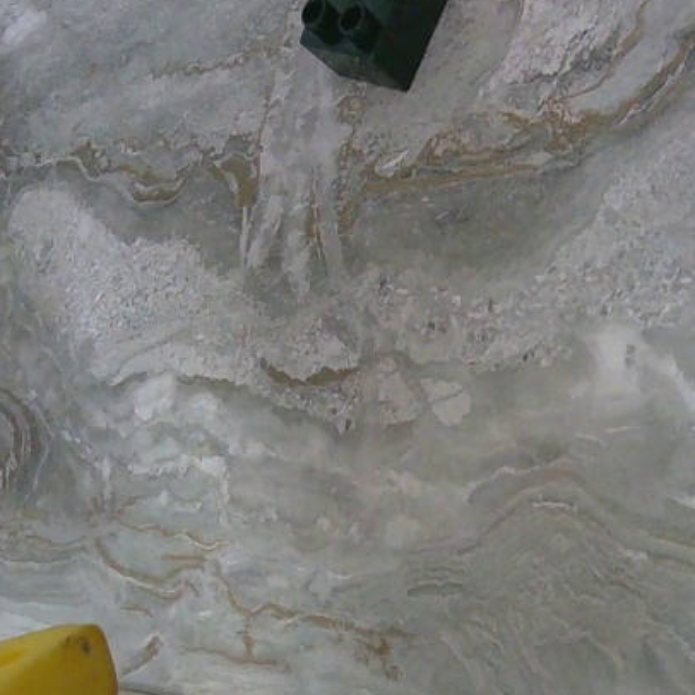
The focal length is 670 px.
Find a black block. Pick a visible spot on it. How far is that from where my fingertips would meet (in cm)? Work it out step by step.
Where the fingertips would meet: pixel (444, 652), depth ≈ 9.3 cm
Black block: pixel (372, 35), depth ≈ 18.8 cm
Forward = object depth - fingertip depth = 18.8 - 9.3 = 9.5 cm
Right of the fingertips ≈ -1.9 cm
Down from the fingertips ≈ -13.9 cm
Straight-line distance = √(forward² + right² + down²) = √(9.5² + (-1.9)² + (-13.9)²) = 16.9 cm
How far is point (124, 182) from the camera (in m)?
0.271
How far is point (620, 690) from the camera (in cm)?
15.1
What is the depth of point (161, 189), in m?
0.258
